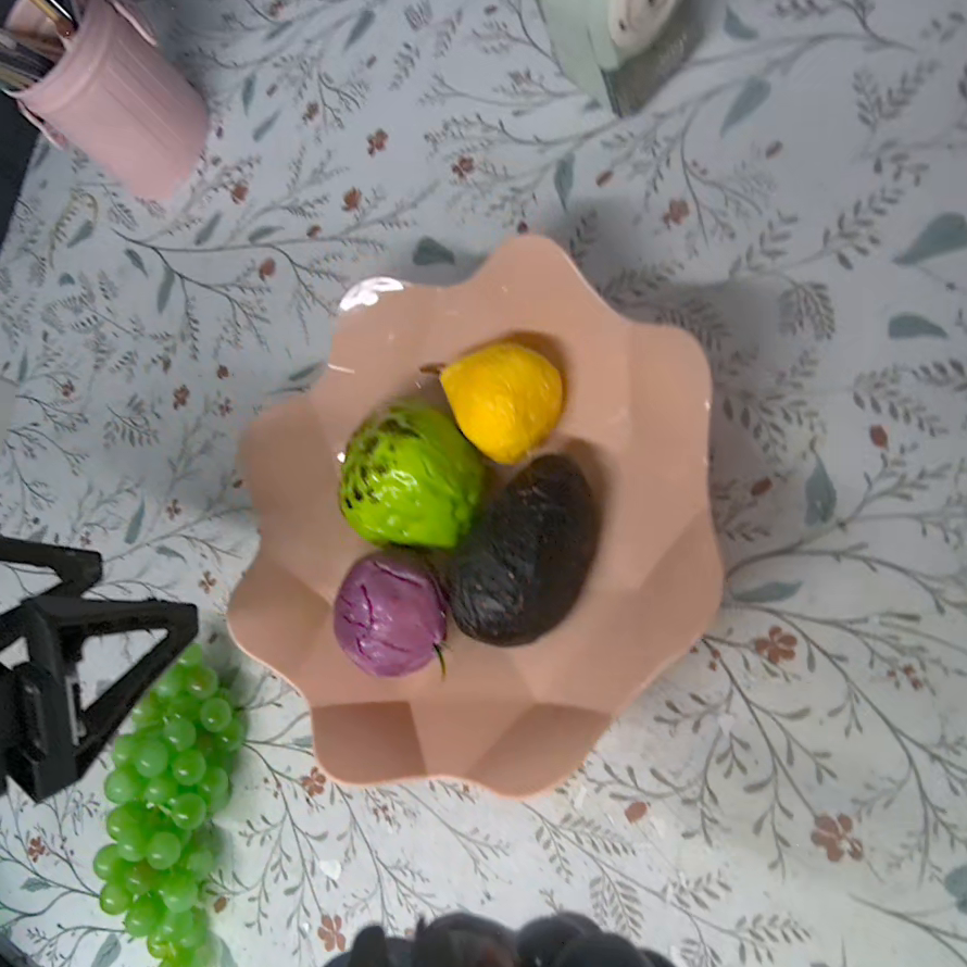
### Which is less likely to get stuck when fed through a small hole, the fruit bowl at (x=506, y=720) or the black avocado?
(a) the fruit bowl
(b) the black avocado
b

### Does a band rising from the image's bottom edge touch the black avocado before it touches the lemon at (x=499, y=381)?
(a) yes
(b) no
a

### For the sentence 'the lemon is ___ than the fruit bowl at (x=506, y=720)', which word would give a correct statement, bigger or smaller?
(a) bigger
(b) smaller
b

